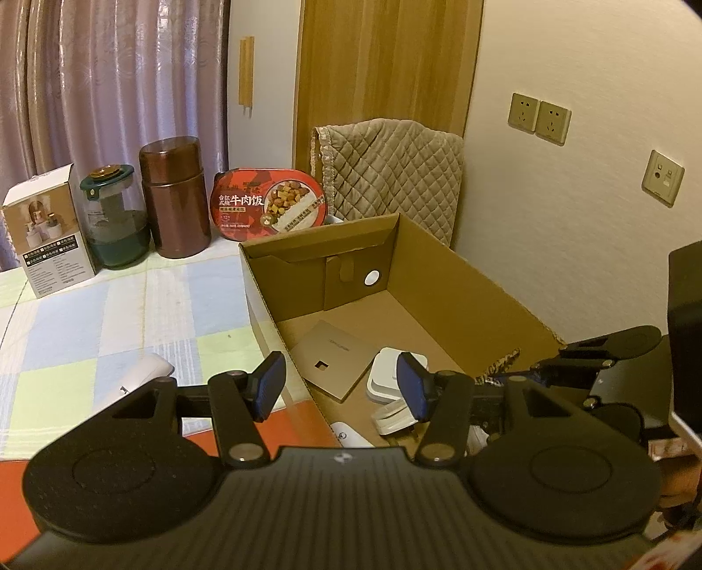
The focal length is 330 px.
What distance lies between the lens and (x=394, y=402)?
306 mm

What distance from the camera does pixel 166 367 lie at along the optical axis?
1.098 ft

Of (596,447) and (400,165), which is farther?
(400,165)

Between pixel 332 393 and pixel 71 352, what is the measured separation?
36.1 centimetres

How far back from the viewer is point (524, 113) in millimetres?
639

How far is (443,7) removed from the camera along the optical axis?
1.834ft

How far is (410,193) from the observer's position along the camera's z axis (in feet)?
2.476

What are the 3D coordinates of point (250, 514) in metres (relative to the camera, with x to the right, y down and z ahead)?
(-0.016, 0.039, 0.043)

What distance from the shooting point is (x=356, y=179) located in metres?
0.671

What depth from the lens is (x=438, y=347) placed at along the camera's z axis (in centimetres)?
40.8

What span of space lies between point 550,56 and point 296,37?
571 mm

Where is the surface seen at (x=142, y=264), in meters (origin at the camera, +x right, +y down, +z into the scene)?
(-0.347, -0.029, 0.494)

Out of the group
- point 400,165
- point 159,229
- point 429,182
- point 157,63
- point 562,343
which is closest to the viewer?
point 562,343

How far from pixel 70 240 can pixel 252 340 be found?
357mm

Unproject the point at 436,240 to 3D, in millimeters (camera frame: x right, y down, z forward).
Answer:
(107, -47, 368)

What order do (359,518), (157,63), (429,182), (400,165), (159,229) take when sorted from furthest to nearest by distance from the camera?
(157,63)
(429,182)
(400,165)
(159,229)
(359,518)

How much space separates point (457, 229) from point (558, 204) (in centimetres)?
35.3

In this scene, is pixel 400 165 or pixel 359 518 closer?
pixel 359 518

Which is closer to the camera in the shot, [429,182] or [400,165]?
[400,165]

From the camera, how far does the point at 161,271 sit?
48.5 cm

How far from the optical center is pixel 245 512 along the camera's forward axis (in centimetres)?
4.3

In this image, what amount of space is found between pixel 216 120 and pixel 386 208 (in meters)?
0.910

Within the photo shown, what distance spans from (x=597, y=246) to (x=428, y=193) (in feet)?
1.432
